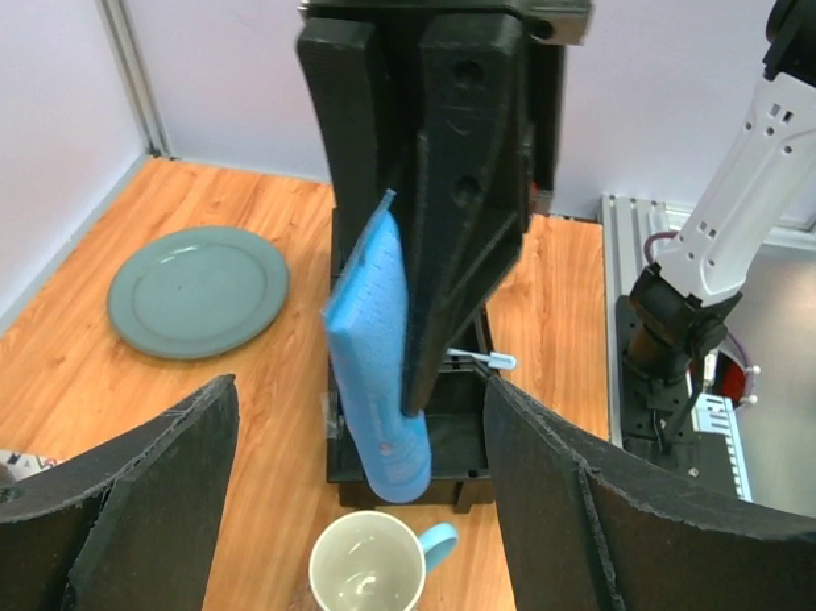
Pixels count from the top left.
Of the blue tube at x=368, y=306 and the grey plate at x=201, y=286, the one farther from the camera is the grey plate.
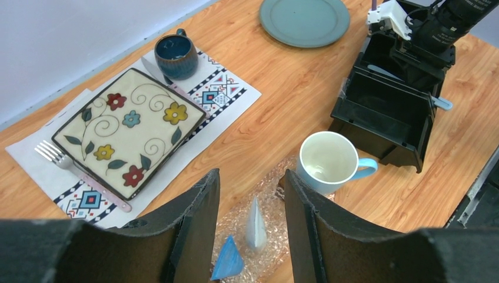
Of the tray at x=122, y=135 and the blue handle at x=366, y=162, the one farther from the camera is the tray.
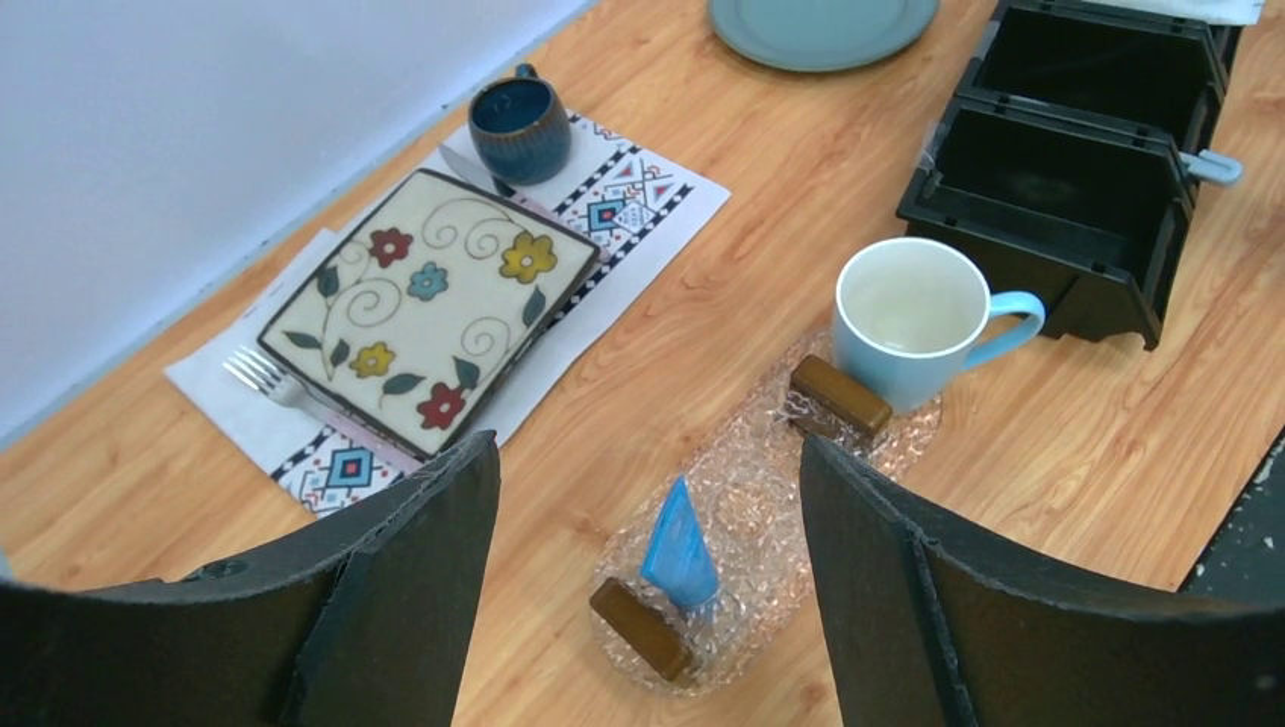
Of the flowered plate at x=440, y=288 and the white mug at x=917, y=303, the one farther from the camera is the flowered plate.
